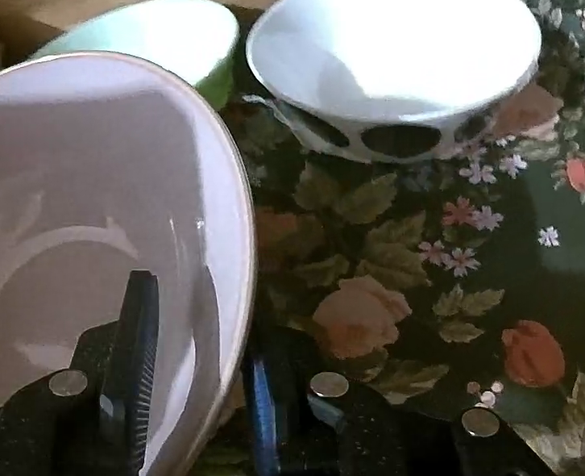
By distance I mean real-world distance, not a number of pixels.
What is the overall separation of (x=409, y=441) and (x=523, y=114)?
0.682ft

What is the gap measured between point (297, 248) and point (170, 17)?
179 mm

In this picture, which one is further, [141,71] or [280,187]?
[280,187]

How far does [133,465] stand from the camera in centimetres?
6.7

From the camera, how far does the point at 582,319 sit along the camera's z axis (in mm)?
172

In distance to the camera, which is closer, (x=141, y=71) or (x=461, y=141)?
(x=141, y=71)

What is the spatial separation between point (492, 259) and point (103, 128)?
15.5cm

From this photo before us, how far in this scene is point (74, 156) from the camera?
15.1cm

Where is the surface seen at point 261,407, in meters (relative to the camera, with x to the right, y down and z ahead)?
(-0.004, 0.029, 0.081)

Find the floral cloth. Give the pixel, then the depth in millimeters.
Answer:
[525,278], 186 millimeters

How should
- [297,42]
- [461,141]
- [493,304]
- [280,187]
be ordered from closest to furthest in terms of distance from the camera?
[493,304], [461,141], [280,187], [297,42]

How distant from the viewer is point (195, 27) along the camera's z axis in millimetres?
279

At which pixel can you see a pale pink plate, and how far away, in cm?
[60,214], 15.6 cm

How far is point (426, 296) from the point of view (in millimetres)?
192

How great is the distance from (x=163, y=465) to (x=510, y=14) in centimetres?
24.2

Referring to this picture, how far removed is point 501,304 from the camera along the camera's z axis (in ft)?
0.599

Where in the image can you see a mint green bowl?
[172, 38]

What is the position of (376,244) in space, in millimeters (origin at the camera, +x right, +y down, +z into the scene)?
(35, 3, 208)

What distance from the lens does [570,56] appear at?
253 millimetres

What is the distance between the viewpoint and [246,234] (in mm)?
97
